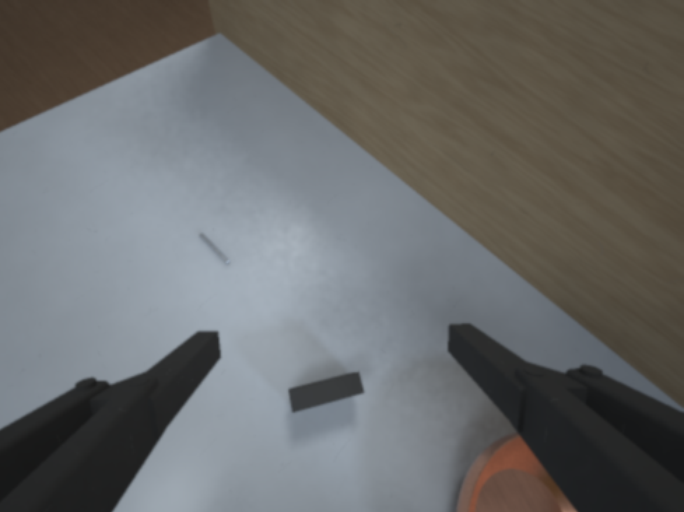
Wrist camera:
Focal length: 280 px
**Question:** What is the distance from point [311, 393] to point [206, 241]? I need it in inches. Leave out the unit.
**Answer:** 7

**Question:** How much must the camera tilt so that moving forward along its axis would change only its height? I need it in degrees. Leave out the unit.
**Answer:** 26

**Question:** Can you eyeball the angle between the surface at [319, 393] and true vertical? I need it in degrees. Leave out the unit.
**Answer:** 90

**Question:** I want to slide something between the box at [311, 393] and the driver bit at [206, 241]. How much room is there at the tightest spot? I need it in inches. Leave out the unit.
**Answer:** 5

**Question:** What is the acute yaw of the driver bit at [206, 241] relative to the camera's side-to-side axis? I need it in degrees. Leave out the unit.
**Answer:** 43

